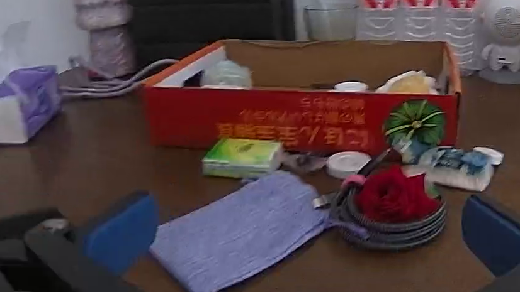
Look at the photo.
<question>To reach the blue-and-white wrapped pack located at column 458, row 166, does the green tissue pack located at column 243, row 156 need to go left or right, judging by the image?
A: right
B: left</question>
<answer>A</answer>
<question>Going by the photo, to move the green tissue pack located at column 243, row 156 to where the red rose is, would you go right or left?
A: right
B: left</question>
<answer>A</answer>
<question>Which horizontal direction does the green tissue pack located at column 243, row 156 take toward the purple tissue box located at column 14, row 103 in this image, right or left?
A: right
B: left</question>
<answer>B</answer>
